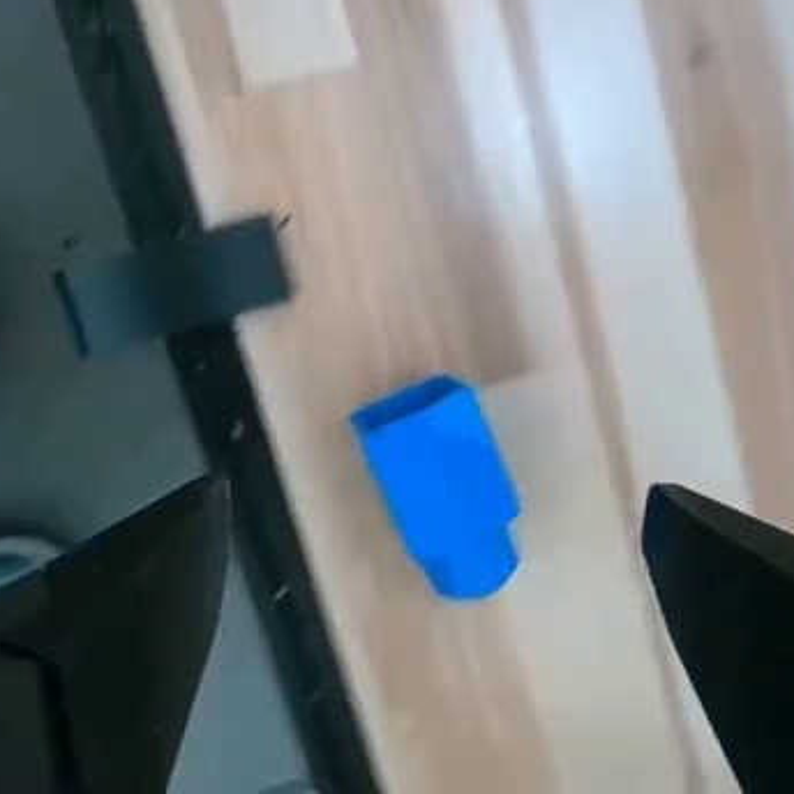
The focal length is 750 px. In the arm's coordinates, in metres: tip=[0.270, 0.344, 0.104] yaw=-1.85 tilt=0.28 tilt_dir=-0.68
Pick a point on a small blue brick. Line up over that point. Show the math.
Small blue brick: pixel (437, 483)
Where the gripper would land: (374, 422)
Offset right in the picture ≈ 0.017 m
Offset up in the picture ≈ -0.016 m
Picture right, in the arm's axes = (cos(yaw), sin(yaw)) = (cos(-1.85), sin(-1.85)) = (-0.276, -0.961)
Picture up, in the arm's axes = (-sin(yaw), cos(yaw)) = (0.961, -0.276)
Move = offset right × picture right + offset up × picture up = 0.017 × (-0.276, -0.961) + (-0.016) × (0.961, -0.276) = (-0.020, -0.012) m
Goal = tip + move = (0.270, 0.344) + (-0.020, -0.012) = (0.250, 0.332) m
Length of the move = √((-0.020)² + (-0.012)²) = 0.023 m
Lined up before moving (within 0.02 m)? 0.023 ≥ 0.02, so no
